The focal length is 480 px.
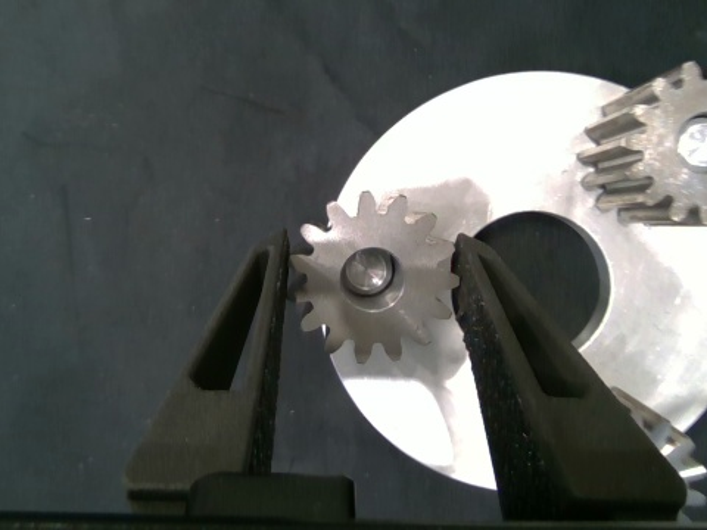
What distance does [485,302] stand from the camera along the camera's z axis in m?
0.100

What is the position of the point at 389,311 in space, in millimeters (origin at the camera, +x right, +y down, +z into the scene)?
(9, 11, 119)

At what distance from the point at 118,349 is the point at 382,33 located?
0.142 metres

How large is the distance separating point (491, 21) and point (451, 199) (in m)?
0.060

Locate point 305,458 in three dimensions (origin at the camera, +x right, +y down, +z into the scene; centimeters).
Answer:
(-1.7, 6.9, 16.9)

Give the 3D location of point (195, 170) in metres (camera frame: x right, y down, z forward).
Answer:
(-0.054, -0.033, 0.161)

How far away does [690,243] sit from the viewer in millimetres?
154

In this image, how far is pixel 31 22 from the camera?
6.24 inches

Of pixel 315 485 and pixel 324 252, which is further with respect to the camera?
pixel 324 252

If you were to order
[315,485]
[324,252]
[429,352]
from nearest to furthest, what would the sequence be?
[315,485], [324,252], [429,352]

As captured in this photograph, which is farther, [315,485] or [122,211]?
[122,211]

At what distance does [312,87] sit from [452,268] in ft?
0.257

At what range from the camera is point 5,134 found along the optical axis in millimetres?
161

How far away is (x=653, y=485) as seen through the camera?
6.6 centimetres

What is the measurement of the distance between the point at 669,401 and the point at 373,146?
12.6 cm

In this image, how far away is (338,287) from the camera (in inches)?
4.66

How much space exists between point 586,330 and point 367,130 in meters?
0.098

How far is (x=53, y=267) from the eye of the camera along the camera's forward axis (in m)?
0.165

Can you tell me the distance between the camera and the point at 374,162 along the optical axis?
0.152 metres

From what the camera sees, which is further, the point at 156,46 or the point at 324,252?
the point at 156,46

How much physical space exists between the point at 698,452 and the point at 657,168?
105 mm

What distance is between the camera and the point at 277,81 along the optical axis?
0.159 meters

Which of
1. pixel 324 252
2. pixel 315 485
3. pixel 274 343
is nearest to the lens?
pixel 315 485
